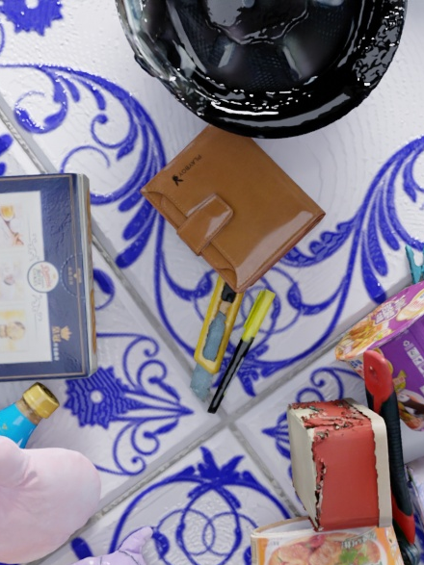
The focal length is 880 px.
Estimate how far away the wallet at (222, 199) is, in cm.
77.8
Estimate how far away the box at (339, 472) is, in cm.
72.9
